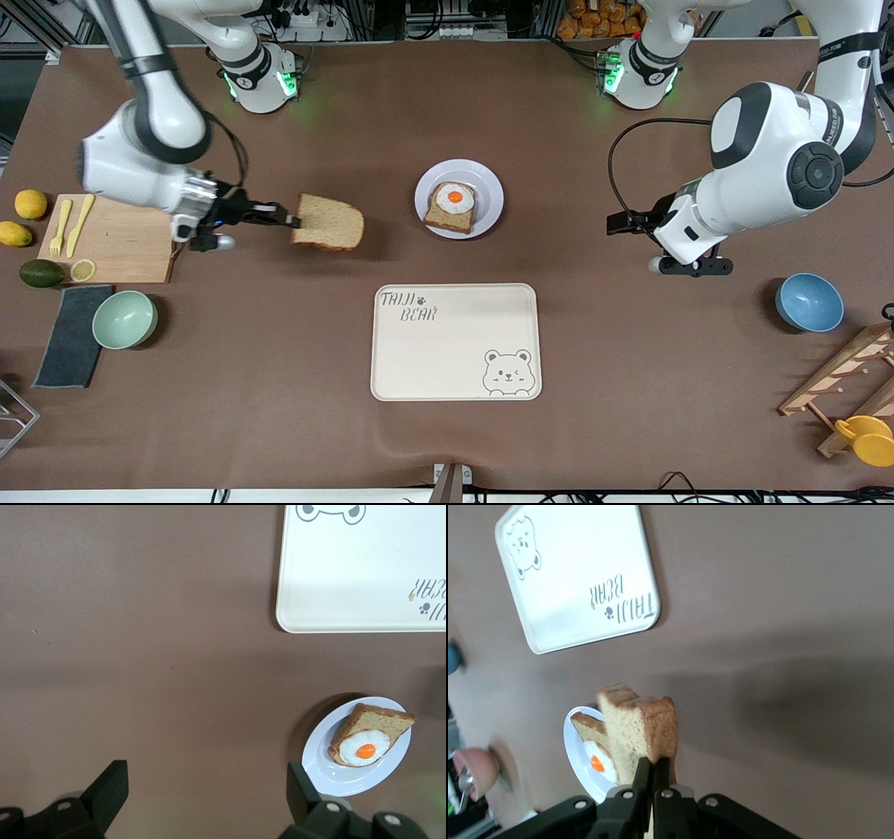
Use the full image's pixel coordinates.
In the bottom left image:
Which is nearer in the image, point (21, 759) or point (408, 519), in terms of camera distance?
point (408, 519)

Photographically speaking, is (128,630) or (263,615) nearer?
(128,630)

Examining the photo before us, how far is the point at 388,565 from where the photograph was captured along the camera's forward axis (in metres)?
0.413

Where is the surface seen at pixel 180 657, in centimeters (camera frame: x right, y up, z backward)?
(-6.7, 2.6, -40.9)

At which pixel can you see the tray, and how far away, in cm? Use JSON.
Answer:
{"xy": [362, 575], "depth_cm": 41.2}

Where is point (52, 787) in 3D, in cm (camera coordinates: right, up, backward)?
(-28.9, -18.8, -44.8)

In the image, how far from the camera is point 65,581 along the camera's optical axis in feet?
1.135

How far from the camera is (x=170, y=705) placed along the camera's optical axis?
43.4 centimetres

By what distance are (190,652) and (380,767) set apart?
442 millimetres

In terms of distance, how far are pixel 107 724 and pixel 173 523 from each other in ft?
1.021

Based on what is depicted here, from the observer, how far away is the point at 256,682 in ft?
1.466

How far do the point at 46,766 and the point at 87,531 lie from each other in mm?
363

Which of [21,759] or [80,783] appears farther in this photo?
[80,783]

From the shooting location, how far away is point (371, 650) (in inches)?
18.31

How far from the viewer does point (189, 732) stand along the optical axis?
459mm

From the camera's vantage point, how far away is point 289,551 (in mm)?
380

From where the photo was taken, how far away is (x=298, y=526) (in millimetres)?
370

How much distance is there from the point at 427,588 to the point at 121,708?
0.532 metres
